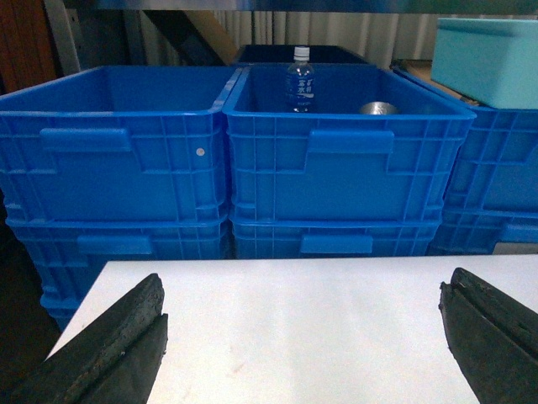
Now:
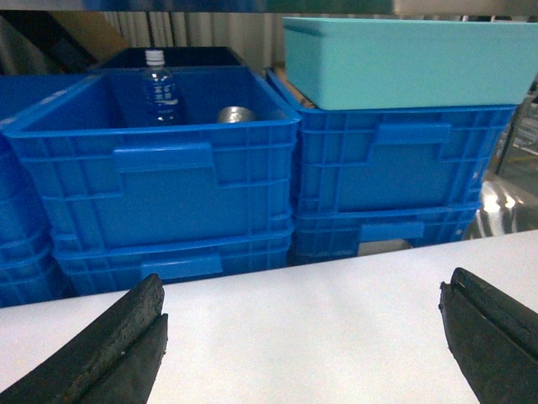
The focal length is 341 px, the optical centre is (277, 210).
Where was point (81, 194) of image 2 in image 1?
[270, 169]
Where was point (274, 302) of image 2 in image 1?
[427, 286]
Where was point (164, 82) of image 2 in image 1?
[307, 77]
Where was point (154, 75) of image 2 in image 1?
[298, 69]
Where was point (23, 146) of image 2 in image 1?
[233, 124]
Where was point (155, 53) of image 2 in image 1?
[303, 49]
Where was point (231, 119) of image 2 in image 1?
[377, 113]
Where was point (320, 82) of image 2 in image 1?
[497, 81]
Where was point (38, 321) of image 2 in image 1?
[219, 275]
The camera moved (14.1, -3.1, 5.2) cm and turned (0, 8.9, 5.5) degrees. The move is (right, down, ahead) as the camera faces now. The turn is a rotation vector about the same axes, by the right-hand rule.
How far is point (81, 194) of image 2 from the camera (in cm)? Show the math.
Same point in image 1: (270, 169)
Lens distortion: small
Without the rotation = (270, 169) rotated by (0, -8.9, -5.5) degrees = (212, 172)
Disparity in x = 212 - 81 = 131 px
Pixels from centre = 212 - 277 = -65 px
Depth = (focal length * move right - pixels from centre * move ahead) / disparity = (341 * 14.1 - (-65) * 5.2) / 131 = (4808.1 - (-338)) / 131 = 5146.1 / 131 = 39.3 cm
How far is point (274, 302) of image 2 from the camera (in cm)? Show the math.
Same point in image 1: (427, 286)
Lens distortion: small
Without the rotation = (427, 286) rotated by (0, -8.9, -5.5) degrees = (374, 270)
Disparity in x = 374 - 274 = 100 px
Pixels from centre = 374 - 277 = 97 px
Depth = (focal length * move right - pixels from centre * move ahead) / disparity = (341 * 14.1 - 97 * 5.2) / 100 = (4808.1 - 504.4) / 100 = 4303.7 / 100 = 43.0 cm
